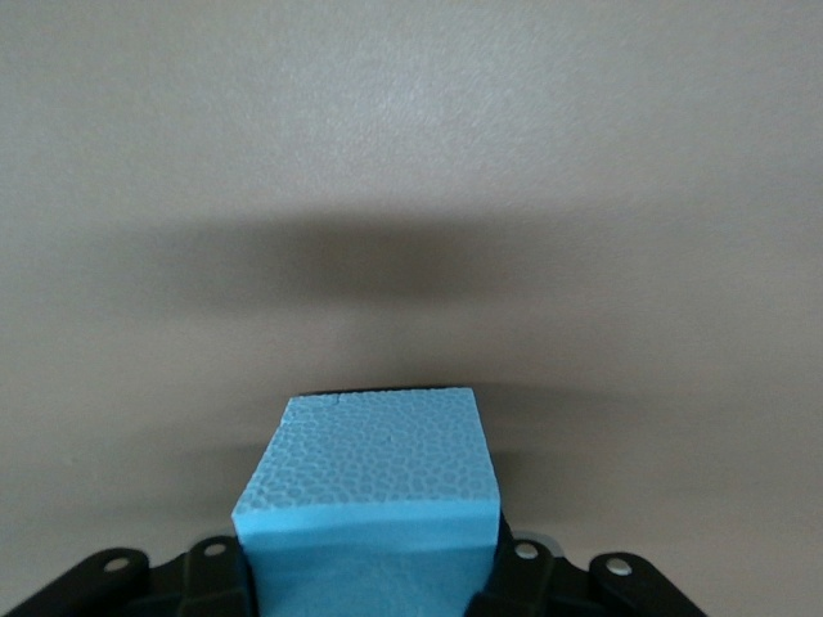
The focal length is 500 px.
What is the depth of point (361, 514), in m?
0.11
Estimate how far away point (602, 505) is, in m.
0.18
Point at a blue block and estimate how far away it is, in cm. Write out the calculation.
Position in the image: (367, 513)
Opposite edges: (238, 502), (499, 502)
Span in pixels = 499 - 238 = 261 px
Physical span ≈ 6.0 cm
Depth = focal length × physical span / span in pixels = 500 × 6.0 / 261 = 11.5 cm
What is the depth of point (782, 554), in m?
0.19
